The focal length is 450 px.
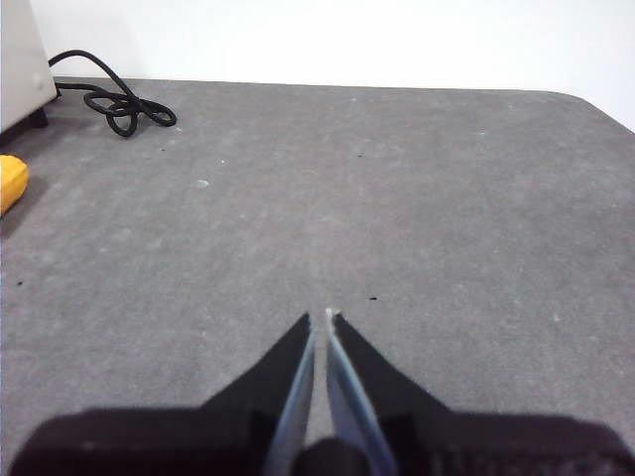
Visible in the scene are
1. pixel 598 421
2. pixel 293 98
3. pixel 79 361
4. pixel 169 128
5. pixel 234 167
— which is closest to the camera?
pixel 598 421

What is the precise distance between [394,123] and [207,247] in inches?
13.75

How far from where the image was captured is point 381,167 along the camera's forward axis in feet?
1.608

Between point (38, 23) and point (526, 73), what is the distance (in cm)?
78.1

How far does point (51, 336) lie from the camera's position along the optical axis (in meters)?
0.274

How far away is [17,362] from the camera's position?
10.13 inches

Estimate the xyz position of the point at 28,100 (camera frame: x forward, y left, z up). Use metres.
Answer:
(0.500, 0.332, 0.152)

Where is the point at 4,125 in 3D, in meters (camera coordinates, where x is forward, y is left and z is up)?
(0.462, 0.331, 0.115)

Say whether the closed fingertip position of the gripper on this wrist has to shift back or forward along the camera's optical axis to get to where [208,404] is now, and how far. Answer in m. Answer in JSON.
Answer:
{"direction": "back", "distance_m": 0.051}

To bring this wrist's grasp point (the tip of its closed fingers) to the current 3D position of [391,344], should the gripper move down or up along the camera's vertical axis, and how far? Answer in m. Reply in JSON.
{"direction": "down", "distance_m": 0.041}

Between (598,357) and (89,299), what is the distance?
12.91 inches

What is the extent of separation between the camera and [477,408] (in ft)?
0.797

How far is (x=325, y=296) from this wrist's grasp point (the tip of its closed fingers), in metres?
0.180

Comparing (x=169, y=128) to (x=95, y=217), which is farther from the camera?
(x=169, y=128)

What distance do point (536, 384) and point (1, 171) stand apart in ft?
1.431

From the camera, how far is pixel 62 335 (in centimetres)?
27.6

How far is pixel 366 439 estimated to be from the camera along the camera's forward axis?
3.10 inches

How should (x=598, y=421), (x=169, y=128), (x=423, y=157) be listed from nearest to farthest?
1. (x=598, y=421)
2. (x=423, y=157)
3. (x=169, y=128)

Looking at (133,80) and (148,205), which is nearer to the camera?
(148,205)

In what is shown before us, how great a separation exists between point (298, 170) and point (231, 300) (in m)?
0.209

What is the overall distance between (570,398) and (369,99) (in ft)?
1.767

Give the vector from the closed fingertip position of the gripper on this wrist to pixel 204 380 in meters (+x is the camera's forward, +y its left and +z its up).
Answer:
(0.118, 0.068, -0.055)

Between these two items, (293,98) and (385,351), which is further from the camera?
(293,98)

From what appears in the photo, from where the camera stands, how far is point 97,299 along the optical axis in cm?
30.3

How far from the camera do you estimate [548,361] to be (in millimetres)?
271

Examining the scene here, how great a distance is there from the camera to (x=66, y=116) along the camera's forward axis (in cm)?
58.3

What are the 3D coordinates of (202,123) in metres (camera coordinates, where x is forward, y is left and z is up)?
(0.581, 0.159, 0.147)
